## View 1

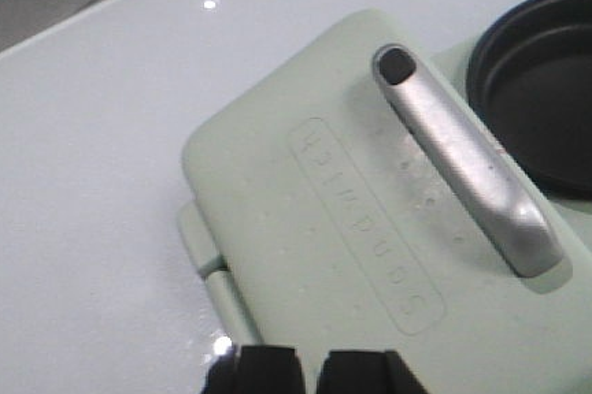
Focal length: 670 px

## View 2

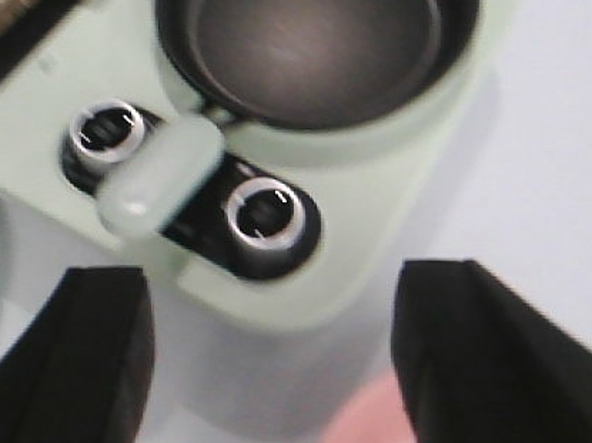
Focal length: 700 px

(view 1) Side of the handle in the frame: right.
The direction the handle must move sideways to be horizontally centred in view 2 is right.
